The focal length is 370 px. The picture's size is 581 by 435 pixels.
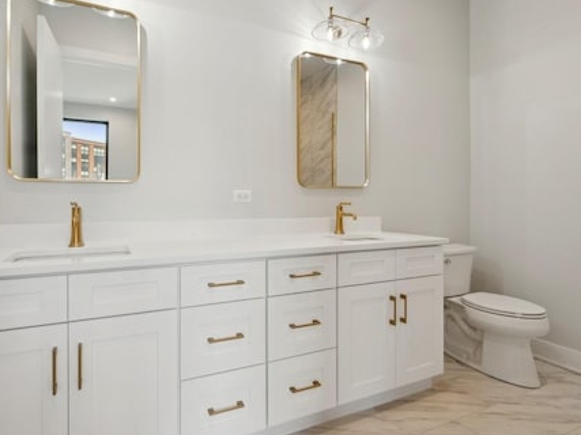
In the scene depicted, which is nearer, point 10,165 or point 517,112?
point 10,165

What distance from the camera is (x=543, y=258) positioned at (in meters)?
2.73

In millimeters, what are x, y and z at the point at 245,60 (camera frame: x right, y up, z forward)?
(-268, 916, 2083)

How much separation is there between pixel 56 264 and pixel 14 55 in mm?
1021

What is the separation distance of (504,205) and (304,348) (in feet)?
6.86

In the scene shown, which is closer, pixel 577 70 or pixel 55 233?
pixel 55 233

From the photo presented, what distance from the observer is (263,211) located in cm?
218

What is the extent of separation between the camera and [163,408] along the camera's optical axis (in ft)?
4.60

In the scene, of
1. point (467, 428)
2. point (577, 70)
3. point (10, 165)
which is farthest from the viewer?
point (577, 70)

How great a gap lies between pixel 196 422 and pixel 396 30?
2731 millimetres

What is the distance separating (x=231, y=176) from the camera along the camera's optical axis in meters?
2.07

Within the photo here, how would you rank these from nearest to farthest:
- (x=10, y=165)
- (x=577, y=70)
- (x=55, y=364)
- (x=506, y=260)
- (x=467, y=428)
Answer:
(x=55, y=364) → (x=10, y=165) → (x=467, y=428) → (x=577, y=70) → (x=506, y=260)

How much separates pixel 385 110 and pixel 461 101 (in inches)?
33.4

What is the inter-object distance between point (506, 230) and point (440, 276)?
109 centimetres

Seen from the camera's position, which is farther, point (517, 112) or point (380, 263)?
point (517, 112)

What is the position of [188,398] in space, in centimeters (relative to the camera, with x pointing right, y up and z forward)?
(-41, -71, 145)

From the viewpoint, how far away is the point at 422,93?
2.84 meters

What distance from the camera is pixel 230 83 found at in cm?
204

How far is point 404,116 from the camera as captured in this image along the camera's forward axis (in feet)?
9.07

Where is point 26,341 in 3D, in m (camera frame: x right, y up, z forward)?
(-0.86, -0.40, 1.16)

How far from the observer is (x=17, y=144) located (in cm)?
154

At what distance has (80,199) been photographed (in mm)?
1683

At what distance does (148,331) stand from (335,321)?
87 cm
